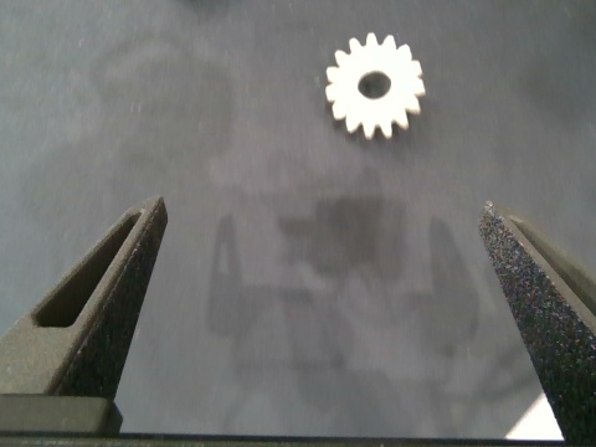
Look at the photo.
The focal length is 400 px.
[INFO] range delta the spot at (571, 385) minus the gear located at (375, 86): -99 mm
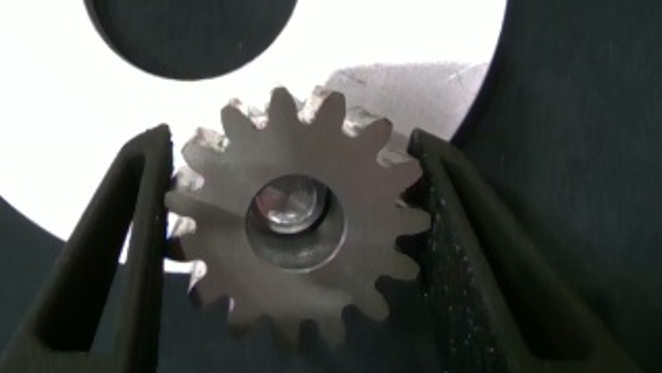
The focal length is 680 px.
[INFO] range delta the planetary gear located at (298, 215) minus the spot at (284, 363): -43 mm
